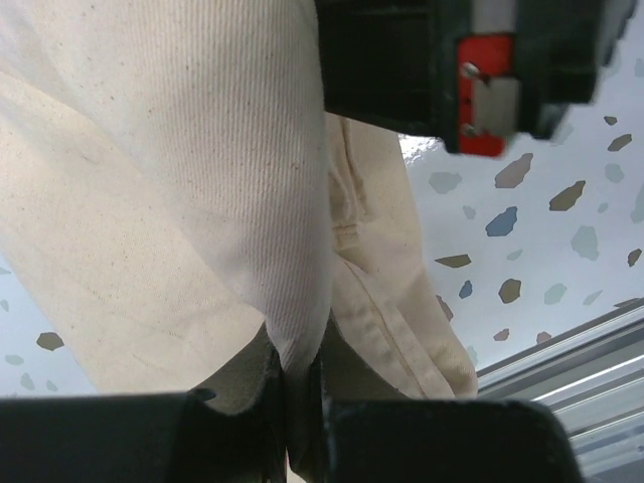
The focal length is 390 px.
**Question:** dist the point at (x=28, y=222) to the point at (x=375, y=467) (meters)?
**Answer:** about 0.239 meters

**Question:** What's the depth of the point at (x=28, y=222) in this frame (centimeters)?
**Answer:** about 20.4 centimeters

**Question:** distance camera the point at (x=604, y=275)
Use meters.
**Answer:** about 0.210 meters

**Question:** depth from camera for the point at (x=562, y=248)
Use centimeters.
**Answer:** about 20.3 centimeters

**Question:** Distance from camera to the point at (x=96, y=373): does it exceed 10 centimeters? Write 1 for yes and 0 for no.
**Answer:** 1

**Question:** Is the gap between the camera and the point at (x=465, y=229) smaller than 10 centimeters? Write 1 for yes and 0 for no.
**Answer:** 0

